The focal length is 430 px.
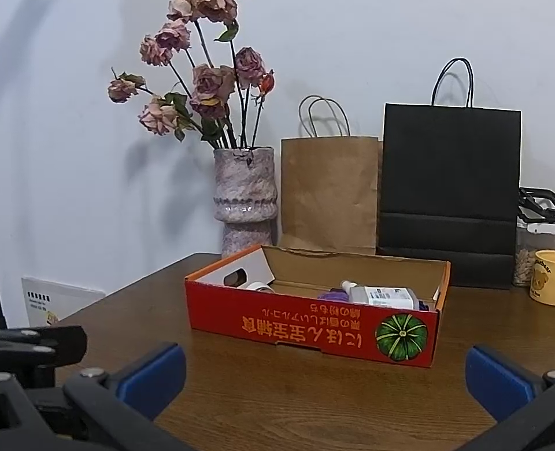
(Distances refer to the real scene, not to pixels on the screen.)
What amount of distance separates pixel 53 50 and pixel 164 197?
2.061 feet

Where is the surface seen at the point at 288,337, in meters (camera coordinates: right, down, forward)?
(0.012, 0.136, 0.511)

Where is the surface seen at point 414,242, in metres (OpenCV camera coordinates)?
(0.247, 0.030, 0.753)

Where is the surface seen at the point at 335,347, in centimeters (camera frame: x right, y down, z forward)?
(6.7, 14.4, 48.8)

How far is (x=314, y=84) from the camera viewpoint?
881mm

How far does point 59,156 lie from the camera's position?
116.6 cm

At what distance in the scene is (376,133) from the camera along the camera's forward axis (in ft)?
2.809

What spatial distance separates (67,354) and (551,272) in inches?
27.38

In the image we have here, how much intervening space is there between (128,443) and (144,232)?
1085 mm

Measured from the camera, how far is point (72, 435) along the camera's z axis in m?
0.079

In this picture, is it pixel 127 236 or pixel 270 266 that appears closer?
pixel 270 266

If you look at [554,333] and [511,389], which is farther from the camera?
[554,333]

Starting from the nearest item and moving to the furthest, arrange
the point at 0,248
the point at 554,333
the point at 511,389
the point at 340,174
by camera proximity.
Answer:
the point at 511,389
the point at 554,333
the point at 340,174
the point at 0,248

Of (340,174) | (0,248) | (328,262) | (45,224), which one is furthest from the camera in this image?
(0,248)

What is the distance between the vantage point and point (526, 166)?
76.0cm

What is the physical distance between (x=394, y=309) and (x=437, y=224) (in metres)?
0.341

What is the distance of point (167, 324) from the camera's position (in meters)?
0.591

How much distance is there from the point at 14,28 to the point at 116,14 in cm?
51.1

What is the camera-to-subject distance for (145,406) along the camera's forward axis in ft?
0.339

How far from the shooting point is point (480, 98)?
2.524 feet

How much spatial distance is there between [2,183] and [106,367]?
3.845 feet

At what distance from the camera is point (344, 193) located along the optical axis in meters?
0.830

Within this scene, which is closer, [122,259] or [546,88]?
[546,88]
